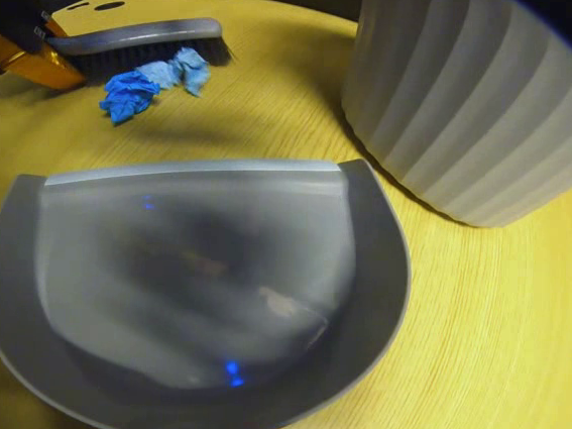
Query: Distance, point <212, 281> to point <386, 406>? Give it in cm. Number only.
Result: 12.6
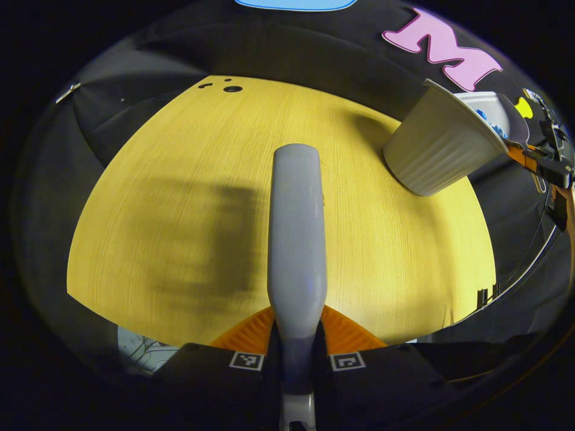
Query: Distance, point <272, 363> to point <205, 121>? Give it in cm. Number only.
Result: 41.3
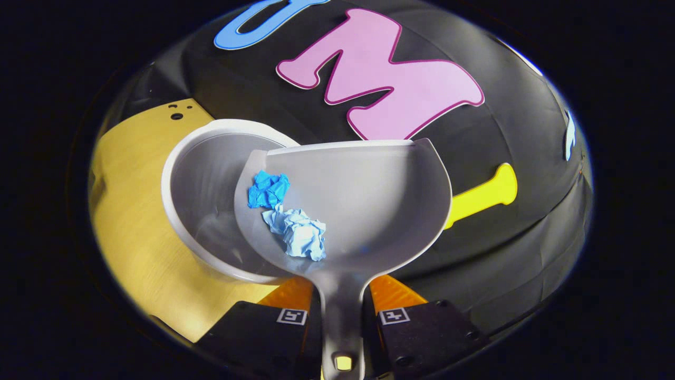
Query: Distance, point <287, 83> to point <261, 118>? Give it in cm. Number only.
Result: 12.6
